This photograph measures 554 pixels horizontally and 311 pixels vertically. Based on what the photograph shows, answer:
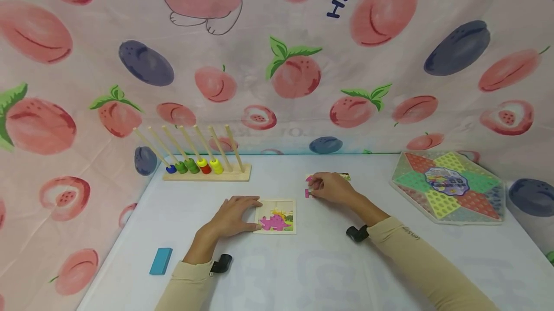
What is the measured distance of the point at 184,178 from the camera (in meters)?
0.660

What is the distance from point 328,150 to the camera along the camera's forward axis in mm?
672

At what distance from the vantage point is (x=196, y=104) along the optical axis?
1.704 ft

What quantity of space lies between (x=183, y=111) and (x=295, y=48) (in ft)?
1.110

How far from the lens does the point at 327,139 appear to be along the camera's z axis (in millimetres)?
625

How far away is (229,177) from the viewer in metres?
0.646

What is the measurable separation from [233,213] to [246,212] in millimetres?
84

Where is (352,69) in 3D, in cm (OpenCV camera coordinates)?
(15.7, -19.8, 42.8)

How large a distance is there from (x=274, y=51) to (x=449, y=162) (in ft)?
2.014

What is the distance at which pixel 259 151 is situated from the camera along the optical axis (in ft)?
2.303

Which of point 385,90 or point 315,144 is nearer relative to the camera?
point 385,90

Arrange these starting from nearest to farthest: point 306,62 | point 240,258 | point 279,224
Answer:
point 306,62 → point 240,258 → point 279,224

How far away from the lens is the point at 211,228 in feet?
1.464

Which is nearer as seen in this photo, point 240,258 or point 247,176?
point 240,258

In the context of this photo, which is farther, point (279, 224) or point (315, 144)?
point (315, 144)

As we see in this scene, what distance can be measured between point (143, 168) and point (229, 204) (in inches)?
12.81

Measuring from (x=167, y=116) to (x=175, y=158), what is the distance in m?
0.142

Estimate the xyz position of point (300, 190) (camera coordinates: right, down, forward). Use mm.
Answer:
(70, 110, 605)

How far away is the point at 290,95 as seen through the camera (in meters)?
0.486

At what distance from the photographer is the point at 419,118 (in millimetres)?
542

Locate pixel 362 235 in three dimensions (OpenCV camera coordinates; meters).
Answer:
(0.194, 0.195, 0.463)

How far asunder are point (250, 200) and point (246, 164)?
6.34 inches

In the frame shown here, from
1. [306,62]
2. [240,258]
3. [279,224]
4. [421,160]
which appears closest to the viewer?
[306,62]
